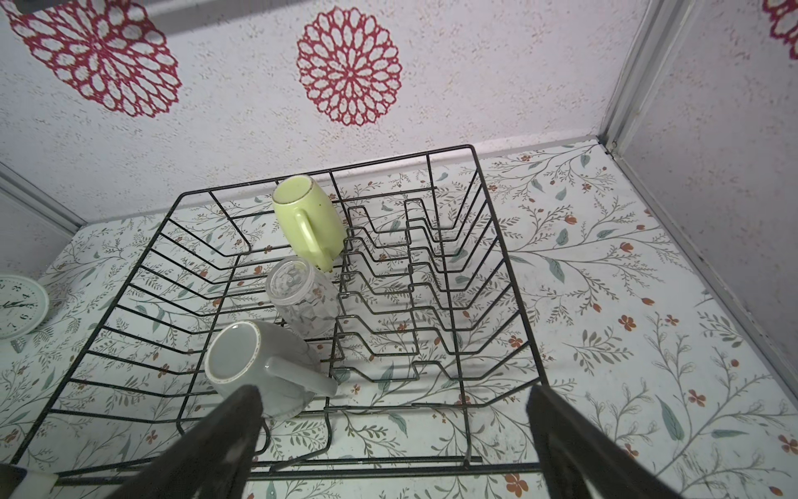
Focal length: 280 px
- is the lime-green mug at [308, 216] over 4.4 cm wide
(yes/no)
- Yes
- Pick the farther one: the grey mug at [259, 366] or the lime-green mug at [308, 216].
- Given the grey mug at [259, 366] and the lime-green mug at [308, 216], the farther one from the lens is the lime-green mug.
